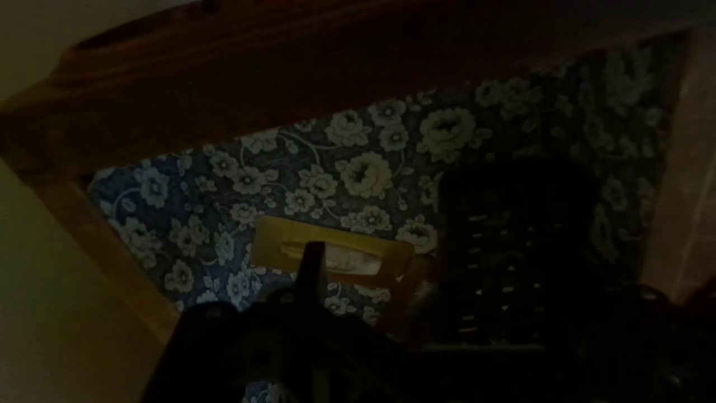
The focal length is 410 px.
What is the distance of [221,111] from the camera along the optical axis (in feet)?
0.309

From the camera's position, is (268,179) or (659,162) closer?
(659,162)

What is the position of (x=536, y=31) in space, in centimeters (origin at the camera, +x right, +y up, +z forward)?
(3.6, 3.6, 8.4)

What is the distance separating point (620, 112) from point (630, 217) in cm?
3.2

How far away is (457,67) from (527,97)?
0.230 feet

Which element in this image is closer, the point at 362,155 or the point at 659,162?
the point at 659,162

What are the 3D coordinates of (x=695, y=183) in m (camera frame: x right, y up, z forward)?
(0.087, 0.006, 0.107)

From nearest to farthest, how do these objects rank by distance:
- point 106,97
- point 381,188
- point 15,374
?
1. point 106,97
2. point 381,188
3. point 15,374

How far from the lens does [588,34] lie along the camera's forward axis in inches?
3.33

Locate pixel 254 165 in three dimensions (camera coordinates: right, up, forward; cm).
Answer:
(-4.2, 1.6, 16.2)

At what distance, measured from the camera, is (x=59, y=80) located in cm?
10.1

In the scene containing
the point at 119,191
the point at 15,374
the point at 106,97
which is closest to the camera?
the point at 106,97

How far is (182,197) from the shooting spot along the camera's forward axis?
0.494ft

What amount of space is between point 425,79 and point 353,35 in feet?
0.060

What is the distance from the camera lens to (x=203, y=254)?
0.157 meters

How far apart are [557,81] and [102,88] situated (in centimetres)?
13.7

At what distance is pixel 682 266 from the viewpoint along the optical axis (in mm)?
124

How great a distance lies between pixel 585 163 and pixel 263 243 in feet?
0.437

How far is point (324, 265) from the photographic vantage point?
144mm

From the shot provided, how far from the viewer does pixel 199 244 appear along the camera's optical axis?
0.156 m

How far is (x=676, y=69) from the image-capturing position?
0.092 m

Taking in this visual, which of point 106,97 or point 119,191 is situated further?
point 119,191
